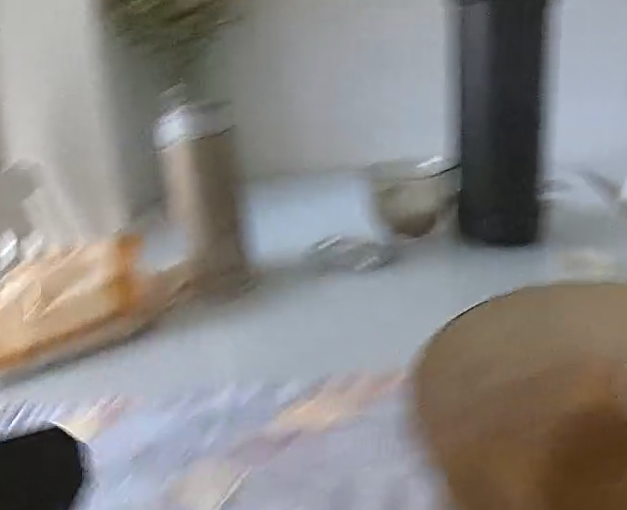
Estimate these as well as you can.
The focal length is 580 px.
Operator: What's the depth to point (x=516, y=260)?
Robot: 58.9 cm
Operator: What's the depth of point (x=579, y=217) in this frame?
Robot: 72.2 cm
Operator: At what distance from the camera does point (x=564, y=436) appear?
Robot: 30.5 cm
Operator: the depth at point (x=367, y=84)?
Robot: 100.9 cm
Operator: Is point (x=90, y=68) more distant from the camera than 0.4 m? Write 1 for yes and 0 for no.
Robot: 1
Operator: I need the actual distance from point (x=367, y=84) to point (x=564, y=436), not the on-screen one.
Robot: 82.1 cm
